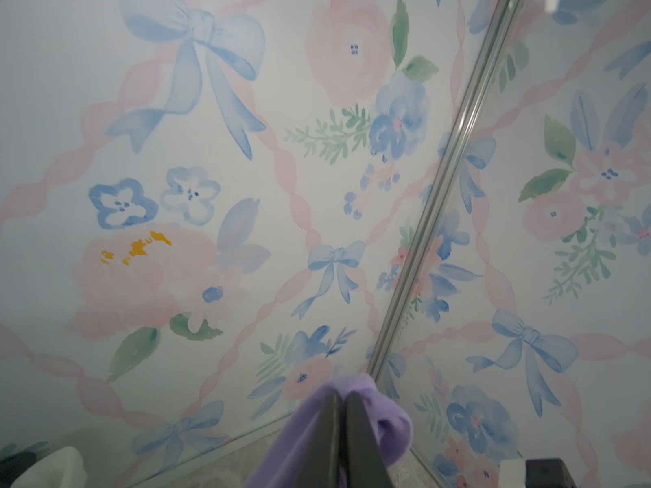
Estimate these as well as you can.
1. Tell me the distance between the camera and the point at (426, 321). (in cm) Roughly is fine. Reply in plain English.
Close to 69 centimeters.
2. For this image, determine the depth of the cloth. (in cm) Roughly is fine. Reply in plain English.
Its depth is about 7 centimeters.
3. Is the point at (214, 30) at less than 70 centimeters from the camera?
yes
